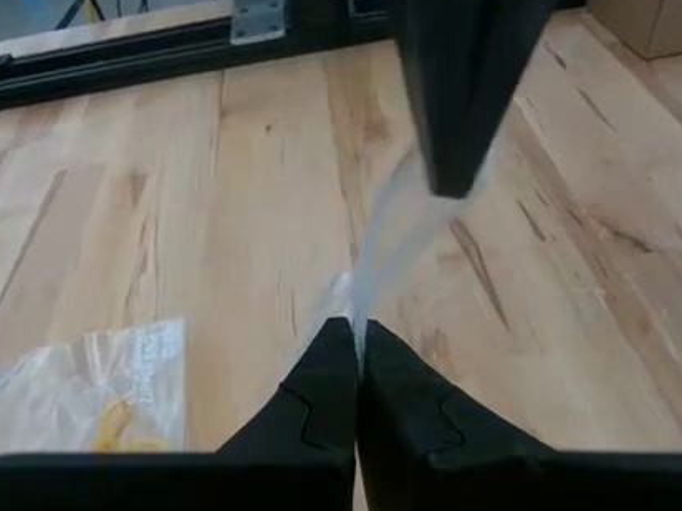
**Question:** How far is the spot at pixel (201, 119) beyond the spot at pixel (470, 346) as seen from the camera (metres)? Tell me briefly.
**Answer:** Looks like 0.176 metres.

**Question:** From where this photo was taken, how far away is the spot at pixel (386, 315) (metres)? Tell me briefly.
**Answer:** It's 0.278 metres away.

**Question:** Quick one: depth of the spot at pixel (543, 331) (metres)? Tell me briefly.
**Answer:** Somewhere near 0.261 metres.

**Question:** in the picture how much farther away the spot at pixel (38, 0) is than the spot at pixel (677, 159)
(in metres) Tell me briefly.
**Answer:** Around 2.709 metres deeper.

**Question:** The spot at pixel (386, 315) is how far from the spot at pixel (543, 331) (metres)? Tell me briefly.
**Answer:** Best guess: 0.075 metres.

